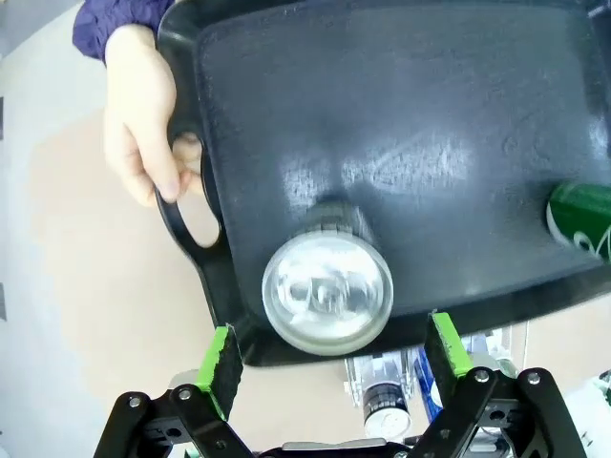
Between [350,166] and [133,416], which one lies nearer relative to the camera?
[133,416]

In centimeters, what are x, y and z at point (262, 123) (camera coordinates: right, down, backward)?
(-3.3, -8.5, -25.8)

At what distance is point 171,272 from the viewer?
463 mm

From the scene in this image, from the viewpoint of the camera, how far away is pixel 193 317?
47.2cm

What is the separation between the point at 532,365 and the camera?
432mm

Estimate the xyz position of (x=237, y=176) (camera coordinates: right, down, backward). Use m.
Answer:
(-0.054, -0.045, -0.270)

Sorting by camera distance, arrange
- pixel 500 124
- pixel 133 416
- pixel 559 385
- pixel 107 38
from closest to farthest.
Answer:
pixel 133 416, pixel 107 38, pixel 500 124, pixel 559 385

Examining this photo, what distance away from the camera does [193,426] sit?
0.274 feet

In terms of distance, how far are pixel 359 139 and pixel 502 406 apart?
212mm

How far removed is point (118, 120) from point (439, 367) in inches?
8.91

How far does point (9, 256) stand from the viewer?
1.728 feet

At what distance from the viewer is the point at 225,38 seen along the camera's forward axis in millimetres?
242

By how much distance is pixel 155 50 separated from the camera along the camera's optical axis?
0.196 m

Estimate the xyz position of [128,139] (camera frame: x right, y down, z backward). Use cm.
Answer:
(-11.7, -6.2, -20.4)

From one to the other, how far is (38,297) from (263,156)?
1.940ft

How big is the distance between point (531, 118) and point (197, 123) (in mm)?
272

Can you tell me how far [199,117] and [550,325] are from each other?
1.758 feet

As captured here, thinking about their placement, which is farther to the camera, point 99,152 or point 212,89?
point 99,152

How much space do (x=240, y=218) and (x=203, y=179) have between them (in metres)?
0.043

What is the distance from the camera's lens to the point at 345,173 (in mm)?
261

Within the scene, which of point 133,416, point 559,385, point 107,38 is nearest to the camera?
point 133,416

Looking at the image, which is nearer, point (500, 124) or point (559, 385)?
point (500, 124)

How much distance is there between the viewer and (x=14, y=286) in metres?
0.539
